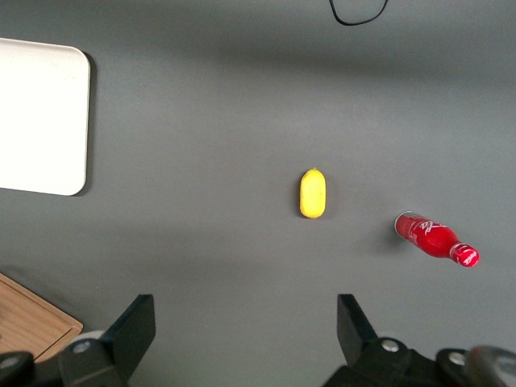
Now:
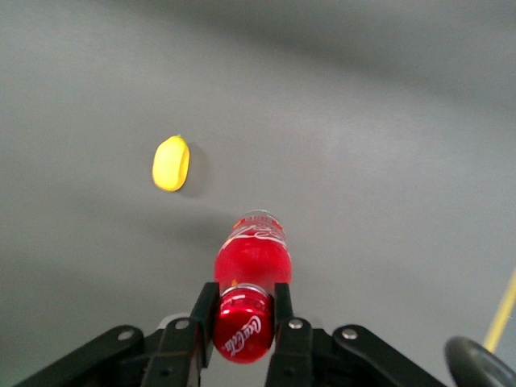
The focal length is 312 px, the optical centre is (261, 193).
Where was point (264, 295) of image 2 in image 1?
moved
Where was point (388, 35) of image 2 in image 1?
[475, 45]
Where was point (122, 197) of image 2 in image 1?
[264, 231]
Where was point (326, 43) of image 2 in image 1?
[423, 63]
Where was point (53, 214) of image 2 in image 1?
[202, 260]
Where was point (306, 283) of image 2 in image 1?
[438, 270]
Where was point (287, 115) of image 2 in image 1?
[400, 131]
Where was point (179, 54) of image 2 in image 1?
[296, 96]
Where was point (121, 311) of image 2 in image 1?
[278, 331]
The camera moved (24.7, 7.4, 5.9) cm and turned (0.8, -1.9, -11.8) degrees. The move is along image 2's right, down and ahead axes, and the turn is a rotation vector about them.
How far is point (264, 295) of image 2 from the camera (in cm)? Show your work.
In image 1: it moved, so can't triangulate
Estimated depth ~ 13.7 cm
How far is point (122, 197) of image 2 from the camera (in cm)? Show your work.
In image 1: (264, 231)
Lens distortion: small
Corrected for the turn = (264, 231) rotated by (-0.8, 1.9, 11.8) degrees = (266, 236)
Parallax in x = 266 - 122 = 144 px
Pixels from centre = 266 - 261 = 5 px
Depth = (focal length * move right - pixels from centre * move ahead) / parallax = (312 * 24.7 - 5 * 5.9) / 144 = (7706.4 - 29.5) / 144 = 7676.9 / 144 = 53.3 cm
